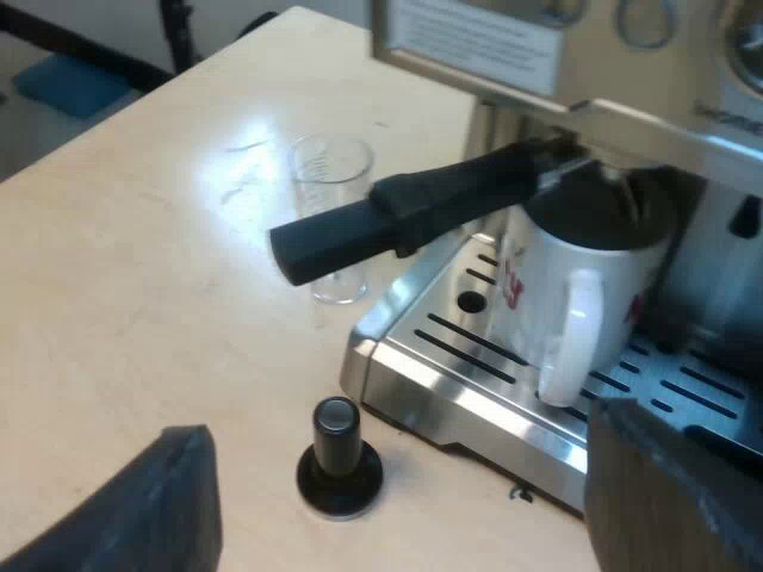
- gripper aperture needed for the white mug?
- 7.7 centimetres
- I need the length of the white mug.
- 11.1 centimetres
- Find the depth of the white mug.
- 34.6 centimetres
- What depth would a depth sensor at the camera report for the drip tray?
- 40.9 centimetres
